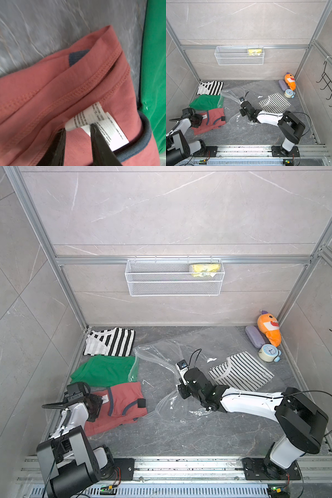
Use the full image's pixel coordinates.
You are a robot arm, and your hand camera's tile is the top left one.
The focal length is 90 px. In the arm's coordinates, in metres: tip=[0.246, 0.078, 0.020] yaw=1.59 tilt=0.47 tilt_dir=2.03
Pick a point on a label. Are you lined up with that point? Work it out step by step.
Label: pixel (96, 120)
Going straight down, the gripper lands at: (75, 128)
Error right in the image ≈ 0.012 m
Error up in the image ≈ 0.020 m
Image right, in the arm's axes = (cos(yaw), sin(yaw)) = (cos(1.59), sin(1.59)) = (-0.019, 1.000)
Image up, in the arm's axes = (-sin(yaw), cos(yaw)) = (-1.000, -0.019)
Move = error right * image right + error up * image up = 0.012 * (-0.019, 1.000) + 0.020 * (-1.000, -0.019) = (-0.020, 0.012) m
Goal = tip + move = (0.246, 0.078) + (-0.020, 0.012) = (0.226, 0.090) m
Length of the move = sqrt((-0.020)^2 + 0.012^2) = 0.023 m
Lined up (within 0.02 m)? 0.023 >= 0.02, so no
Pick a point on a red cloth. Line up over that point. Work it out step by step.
Red cloth: pixel (17, 100)
Going straight down, the gripper lands at: (75, 128)
Error right in the image ≈ -0.047 m
Error up in the image ≈ 0.042 m
Image right, in the arm's axes = (cos(yaw), sin(yaw)) = (cos(1.59), sin(1.59)) = (-0.019, 1.000)
Image up, in the arm's axes = (-sin(yaw), cos(yaw)) = (-1.000, -0.019)
Move = error right * image right + error up * image up = -0.047 * (-0.019, 1.000) + 0.042 * (-1.000, -0.019) = (-0.041, -0.048) m
Goal = tip + move = (0.246, 0.078) + (-0.041, -0.048) = (0.205, 0.030) m
Length of the move = sqrt((-0.041)^2 + (-0.048)^2) = 0.063 m
Already lined up (within 0.02 m)? 0.063 >= 0.02, so no
